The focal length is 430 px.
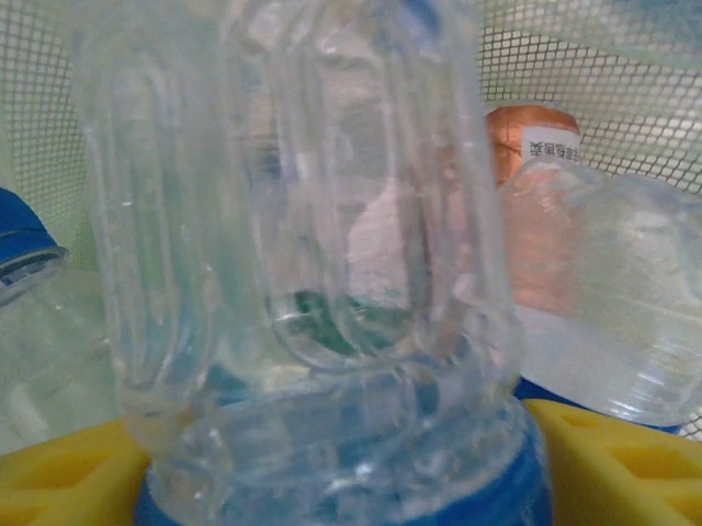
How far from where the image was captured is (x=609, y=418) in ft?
0.260

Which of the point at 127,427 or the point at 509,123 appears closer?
the point at 127,427

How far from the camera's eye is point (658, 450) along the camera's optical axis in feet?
0.231

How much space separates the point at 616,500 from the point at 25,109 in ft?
1.286

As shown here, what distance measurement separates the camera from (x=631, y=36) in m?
0.144

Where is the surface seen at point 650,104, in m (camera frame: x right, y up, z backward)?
(0.107, 0.057, -0.153)

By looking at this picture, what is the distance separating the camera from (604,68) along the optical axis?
0.152 m

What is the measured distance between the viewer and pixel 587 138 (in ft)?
0.549

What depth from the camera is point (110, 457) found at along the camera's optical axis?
0.223 ft

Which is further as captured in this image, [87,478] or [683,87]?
[683,87]

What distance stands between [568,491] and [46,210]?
1.140 ft

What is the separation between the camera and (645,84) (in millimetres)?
151

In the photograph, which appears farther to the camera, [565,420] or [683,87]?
[683,87]

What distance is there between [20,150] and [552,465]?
0.369m

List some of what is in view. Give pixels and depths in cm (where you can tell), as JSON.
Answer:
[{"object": "orange label", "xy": [518, 133], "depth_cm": 14.8}, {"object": "clear plastic bottle", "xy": [318, 274]}]

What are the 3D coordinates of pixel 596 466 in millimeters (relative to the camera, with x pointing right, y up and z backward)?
(38, -32, -67)

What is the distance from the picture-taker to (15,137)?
301 millimetres
